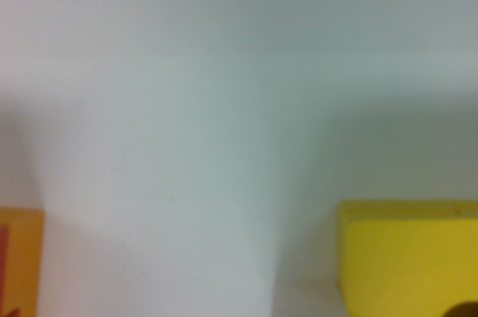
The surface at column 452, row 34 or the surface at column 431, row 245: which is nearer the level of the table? The surface at column 452, row 34.
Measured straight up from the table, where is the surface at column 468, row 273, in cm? About 3.1 cm.
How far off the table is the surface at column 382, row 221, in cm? About 3.0 cm.
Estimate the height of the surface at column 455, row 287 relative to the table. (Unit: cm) About 3.1 cm.
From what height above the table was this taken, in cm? About 15.3 cm.
